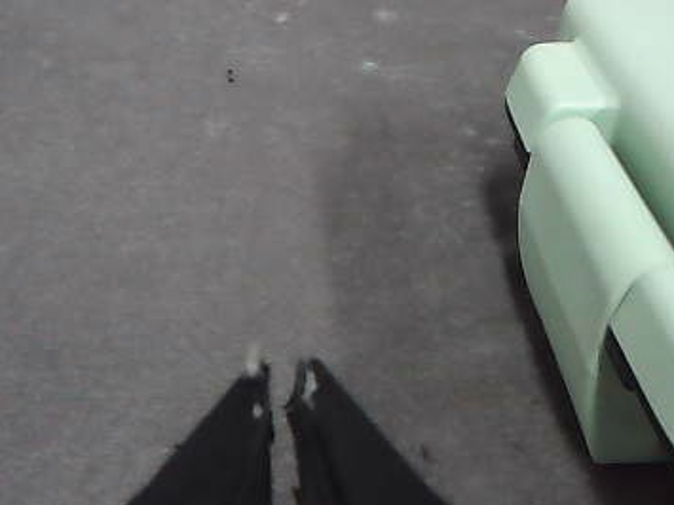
1. Work out whether pixel [261, 18] or pixel [547, 458] is the more distant one.
(A) pixel [547, 458]
(B) pixel [261, 18]
(B) pixel [261, 18]
2. Work out whether pixel [52, 209] or pixel [449, 403] is the more distant one.
(A) pixel [52, 209]
(B) pixel [449, 403]
(A) pixel [52, 209]
3. Work out whether pixel [25, 452] or pixel [261, 327] is the more distant one.
(A) pixel [25, 452]
(B) pixel [261, 327]
(B) pixel [261, 327]
4. Camera distance of pixel [306, 50]?
(A) 26.0 cm
(B) 14.1 cm
(C) 47.7 cm
(C) 47.7 cm
